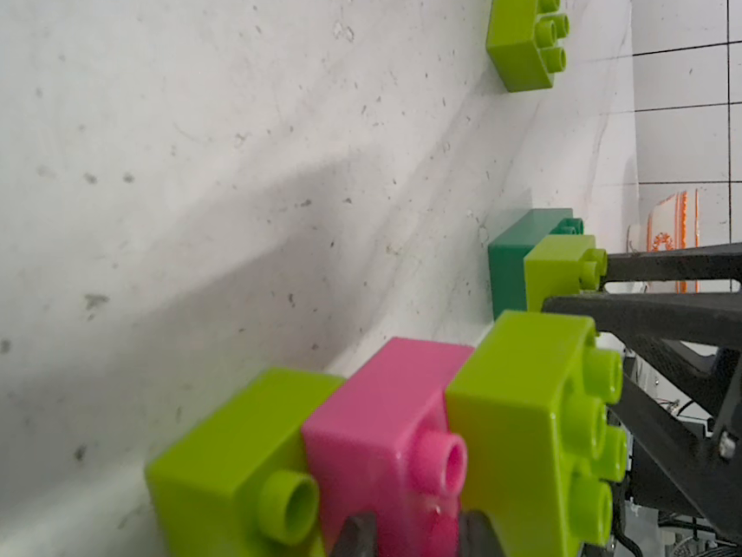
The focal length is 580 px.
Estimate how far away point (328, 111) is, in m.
0.14
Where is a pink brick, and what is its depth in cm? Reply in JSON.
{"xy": [387, 449], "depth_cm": 8.8}
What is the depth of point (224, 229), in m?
0.11
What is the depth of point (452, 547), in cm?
9.1
